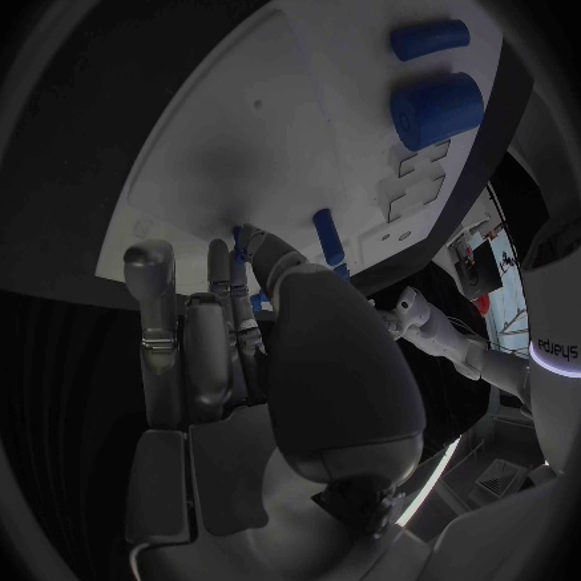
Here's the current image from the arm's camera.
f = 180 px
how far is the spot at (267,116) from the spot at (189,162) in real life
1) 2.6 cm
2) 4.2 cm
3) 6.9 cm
2
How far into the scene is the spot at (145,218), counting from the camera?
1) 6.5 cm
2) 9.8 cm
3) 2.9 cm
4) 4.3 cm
2
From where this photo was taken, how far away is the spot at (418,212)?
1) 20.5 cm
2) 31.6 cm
1
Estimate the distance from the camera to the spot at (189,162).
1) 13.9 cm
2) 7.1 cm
2
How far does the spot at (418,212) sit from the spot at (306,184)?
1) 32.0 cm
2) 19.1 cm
2
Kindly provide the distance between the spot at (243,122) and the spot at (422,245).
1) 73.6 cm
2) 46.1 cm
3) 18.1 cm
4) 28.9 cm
2
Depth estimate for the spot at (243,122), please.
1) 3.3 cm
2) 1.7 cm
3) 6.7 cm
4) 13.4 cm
3
